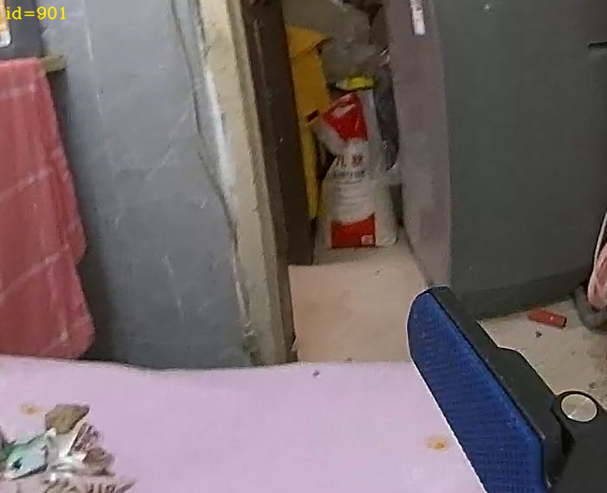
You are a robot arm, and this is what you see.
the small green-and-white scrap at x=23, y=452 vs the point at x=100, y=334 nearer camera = small green-and-white scrap at x=23, y=452
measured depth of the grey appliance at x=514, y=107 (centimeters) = 104.5
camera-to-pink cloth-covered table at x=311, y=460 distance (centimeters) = 28.8
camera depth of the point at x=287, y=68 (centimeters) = 147.2
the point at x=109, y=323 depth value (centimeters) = 84.5
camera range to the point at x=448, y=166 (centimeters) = 110.5
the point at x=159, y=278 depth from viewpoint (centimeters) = 81.0
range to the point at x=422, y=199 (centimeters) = 136.9
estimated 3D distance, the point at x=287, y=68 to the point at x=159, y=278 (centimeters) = 88.0
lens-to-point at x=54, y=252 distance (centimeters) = 64.5
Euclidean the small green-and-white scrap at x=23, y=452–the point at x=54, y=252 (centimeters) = 39.7
